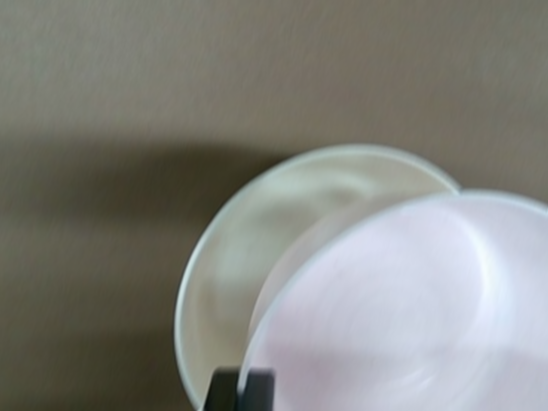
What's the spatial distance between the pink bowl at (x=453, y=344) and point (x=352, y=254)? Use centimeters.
5.2
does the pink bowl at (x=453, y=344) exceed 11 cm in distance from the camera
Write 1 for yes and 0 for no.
1
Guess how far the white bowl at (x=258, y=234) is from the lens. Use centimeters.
22.6
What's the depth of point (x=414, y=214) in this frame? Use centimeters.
19.1
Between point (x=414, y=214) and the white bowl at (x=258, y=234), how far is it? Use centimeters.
6.4
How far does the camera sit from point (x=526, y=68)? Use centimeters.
24.9
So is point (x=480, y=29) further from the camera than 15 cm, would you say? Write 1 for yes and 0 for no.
1
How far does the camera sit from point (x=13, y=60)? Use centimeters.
19.9
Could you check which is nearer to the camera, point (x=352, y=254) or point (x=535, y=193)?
point (x=352, y=254)
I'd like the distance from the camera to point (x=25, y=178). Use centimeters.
20.9
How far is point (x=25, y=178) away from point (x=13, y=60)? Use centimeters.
4.2
